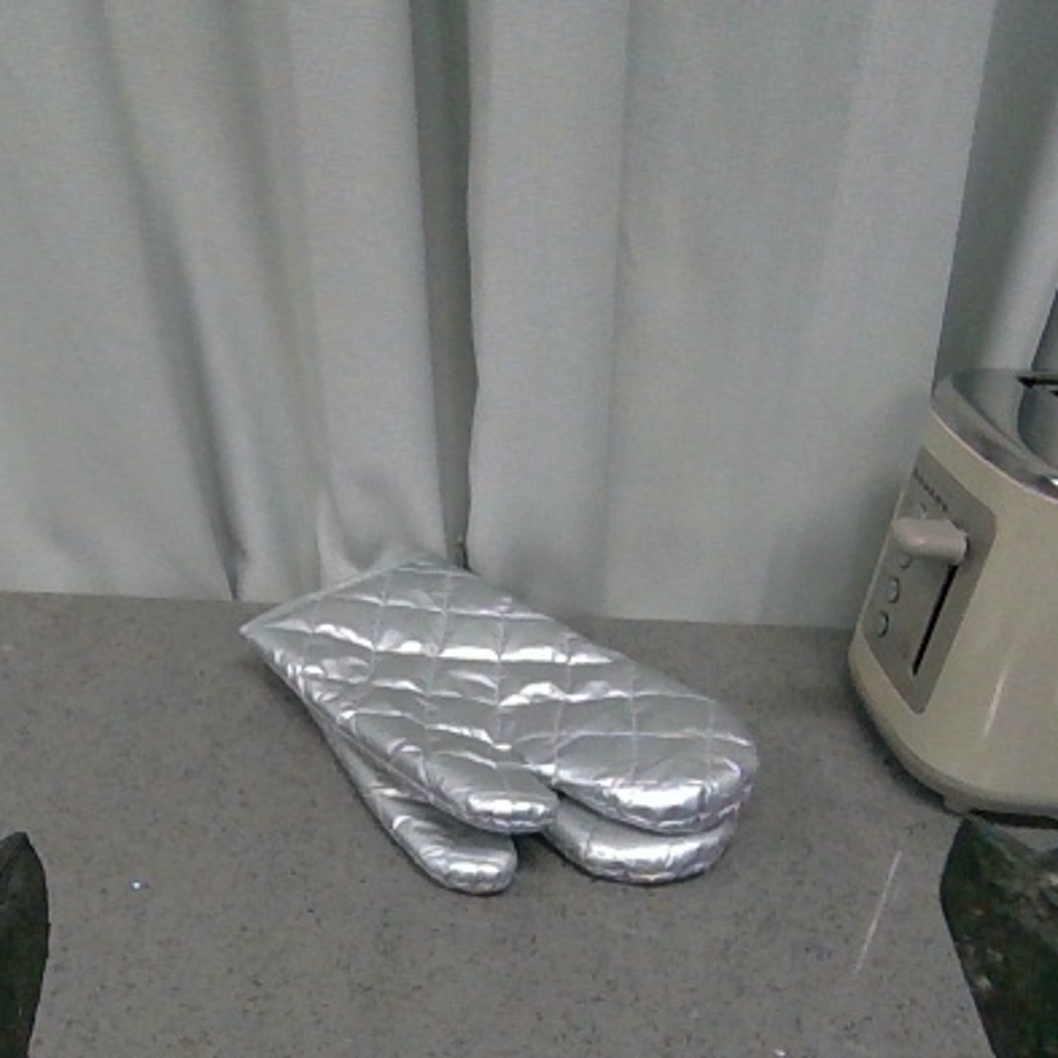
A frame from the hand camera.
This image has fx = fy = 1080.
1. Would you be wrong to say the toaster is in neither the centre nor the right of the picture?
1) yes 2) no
1)
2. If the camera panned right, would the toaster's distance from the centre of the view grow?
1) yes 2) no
2)
